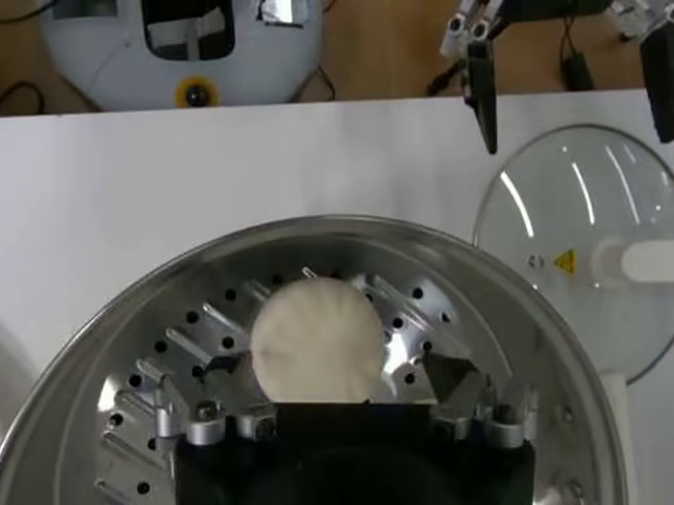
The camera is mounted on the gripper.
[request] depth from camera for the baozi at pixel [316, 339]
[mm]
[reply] 231
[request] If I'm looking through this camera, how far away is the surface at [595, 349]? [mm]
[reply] 505
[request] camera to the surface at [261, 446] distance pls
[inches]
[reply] 5.4
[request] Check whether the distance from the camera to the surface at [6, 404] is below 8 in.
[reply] No
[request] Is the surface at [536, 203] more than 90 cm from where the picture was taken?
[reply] No
